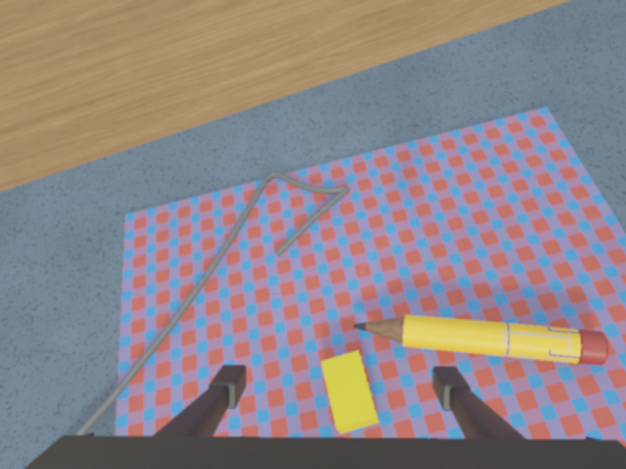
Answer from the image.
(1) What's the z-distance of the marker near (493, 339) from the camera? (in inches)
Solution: 8.4
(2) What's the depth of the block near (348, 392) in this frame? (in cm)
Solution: 21.6
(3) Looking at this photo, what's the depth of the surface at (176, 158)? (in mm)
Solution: 333
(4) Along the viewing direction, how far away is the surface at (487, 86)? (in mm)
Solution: 314
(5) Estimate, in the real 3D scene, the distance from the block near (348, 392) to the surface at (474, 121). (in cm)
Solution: 18.2
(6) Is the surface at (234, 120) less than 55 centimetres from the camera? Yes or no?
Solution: yes
